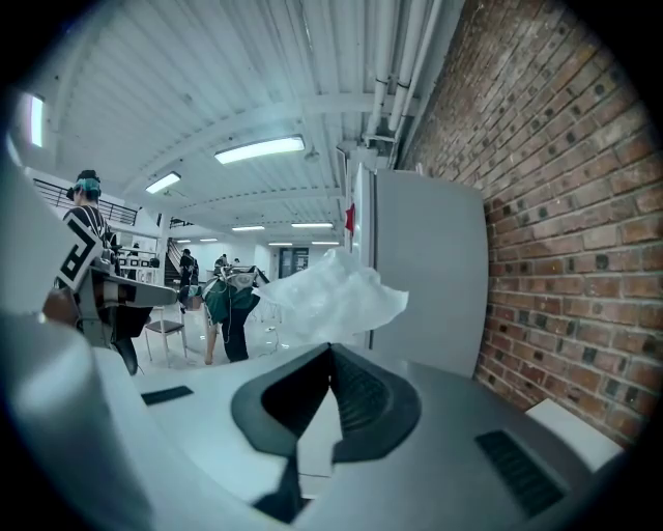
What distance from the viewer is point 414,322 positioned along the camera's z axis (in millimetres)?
493

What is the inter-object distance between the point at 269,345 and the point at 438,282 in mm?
2371

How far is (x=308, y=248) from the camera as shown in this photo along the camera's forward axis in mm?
4085

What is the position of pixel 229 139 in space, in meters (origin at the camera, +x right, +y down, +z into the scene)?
(-1.505, -1.809, 1.610)

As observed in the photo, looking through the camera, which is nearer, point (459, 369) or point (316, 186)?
point (459, 369)

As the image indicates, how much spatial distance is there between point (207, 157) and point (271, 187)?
1427 mm

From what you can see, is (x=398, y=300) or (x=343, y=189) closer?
(x=398, y=300)

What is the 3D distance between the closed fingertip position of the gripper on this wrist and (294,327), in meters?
0.035

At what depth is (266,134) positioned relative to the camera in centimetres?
166.1

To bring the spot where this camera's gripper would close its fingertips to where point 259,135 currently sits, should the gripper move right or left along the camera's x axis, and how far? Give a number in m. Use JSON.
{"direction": "left", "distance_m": 1.035}

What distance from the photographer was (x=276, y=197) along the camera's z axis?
128.47 inches

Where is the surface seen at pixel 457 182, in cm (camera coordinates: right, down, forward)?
(74.8, -51.4, 74.1)

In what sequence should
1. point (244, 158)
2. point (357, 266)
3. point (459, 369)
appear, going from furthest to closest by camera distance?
1. point (244, 158)
2. point (459, 369)
3. point (357, 266)

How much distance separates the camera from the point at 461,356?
1.558ft

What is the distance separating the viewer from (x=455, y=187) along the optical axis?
0.511m

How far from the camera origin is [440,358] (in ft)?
1.573

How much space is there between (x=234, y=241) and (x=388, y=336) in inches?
183.14

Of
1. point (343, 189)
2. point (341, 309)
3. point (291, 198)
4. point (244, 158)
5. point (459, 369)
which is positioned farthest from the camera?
point (291, 198)

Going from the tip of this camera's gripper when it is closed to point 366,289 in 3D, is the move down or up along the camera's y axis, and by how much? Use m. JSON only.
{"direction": "up", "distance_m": 0.031}

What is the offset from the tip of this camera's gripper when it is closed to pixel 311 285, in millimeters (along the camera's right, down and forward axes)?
(-14, -35, 34)

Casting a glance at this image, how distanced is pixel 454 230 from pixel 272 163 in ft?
9.430

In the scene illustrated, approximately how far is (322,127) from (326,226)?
8.283 feet

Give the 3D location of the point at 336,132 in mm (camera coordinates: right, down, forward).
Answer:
(17, -1801, 1723)

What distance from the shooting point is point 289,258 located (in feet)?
13.377

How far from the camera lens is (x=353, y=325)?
126 millimetres

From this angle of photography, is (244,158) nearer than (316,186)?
Yes

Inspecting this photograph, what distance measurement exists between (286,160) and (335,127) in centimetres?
102.6
